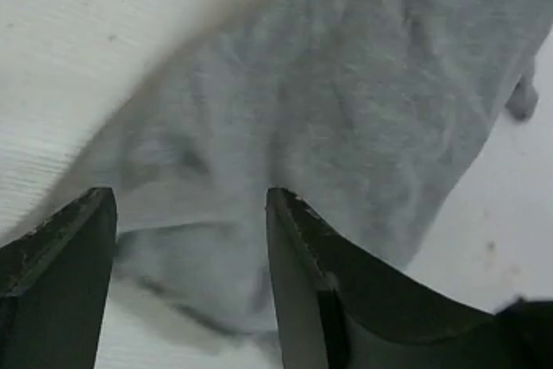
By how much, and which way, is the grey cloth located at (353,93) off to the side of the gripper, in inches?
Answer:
3.3 to the right
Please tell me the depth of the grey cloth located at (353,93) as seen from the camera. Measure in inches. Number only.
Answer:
13.2
